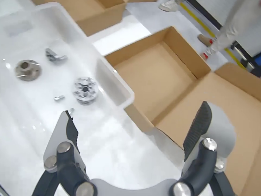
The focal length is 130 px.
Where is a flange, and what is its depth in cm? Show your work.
Pixel: (27, 70)
Edges: (22, 80), (33, 60)
Apparent size = √((33 − 22)² + (80 − 60)²) = 23 px
True size ≈ 5.2 cm
Distance from the camera = focal length × true size / apparent size = 130 × 5.2 / 23 = 29.4 cm
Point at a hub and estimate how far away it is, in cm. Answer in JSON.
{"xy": [85, 88], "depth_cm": 31.8}
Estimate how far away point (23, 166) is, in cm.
24.4
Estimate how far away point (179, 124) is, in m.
0.30
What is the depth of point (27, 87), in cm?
29.2
